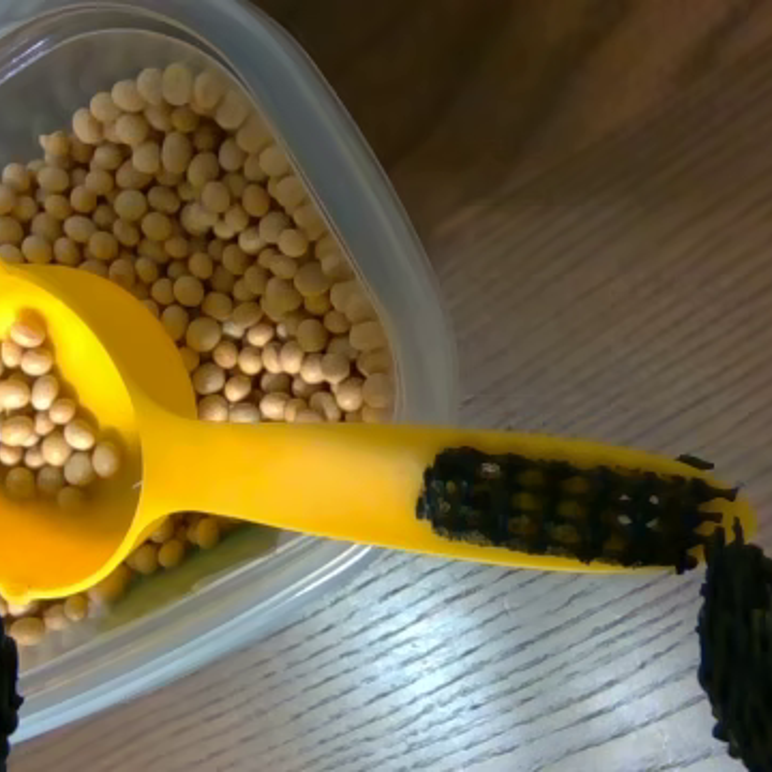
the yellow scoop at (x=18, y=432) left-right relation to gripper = left
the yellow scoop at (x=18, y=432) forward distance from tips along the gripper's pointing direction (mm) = 66
